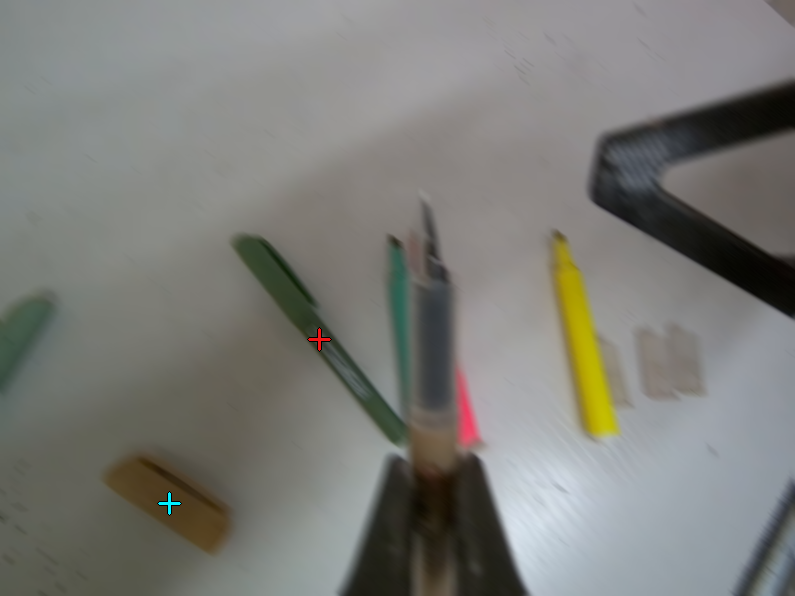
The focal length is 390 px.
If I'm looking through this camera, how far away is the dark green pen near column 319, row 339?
The range from the camera to the dark green pen near column 319, row 339 is 20.4 cm.

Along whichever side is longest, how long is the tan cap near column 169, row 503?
The real-world length of the tan cap near column 169, row 503 comes to approximately 5.7 cm.

